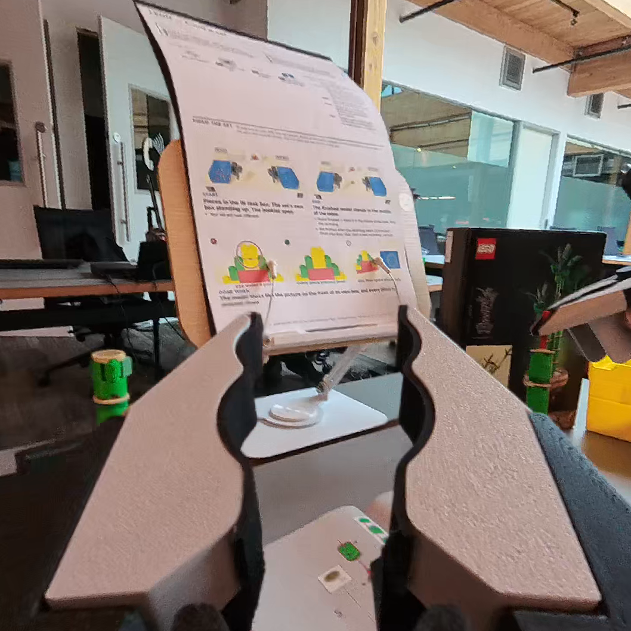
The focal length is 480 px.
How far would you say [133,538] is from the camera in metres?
0.069

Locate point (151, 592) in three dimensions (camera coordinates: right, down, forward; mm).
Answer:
(-21, 37, 61)

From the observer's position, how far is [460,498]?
0.238ft

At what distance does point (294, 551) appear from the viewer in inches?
14.52

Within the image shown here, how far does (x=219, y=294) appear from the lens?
49.1 cm

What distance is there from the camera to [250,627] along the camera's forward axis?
295 millimetres

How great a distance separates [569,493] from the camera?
73mm

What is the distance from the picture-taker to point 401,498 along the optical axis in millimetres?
73

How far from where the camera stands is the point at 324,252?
57.3 cm

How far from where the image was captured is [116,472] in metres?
0.080

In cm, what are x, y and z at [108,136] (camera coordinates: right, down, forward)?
(-159.0, -133.8, 392.9)
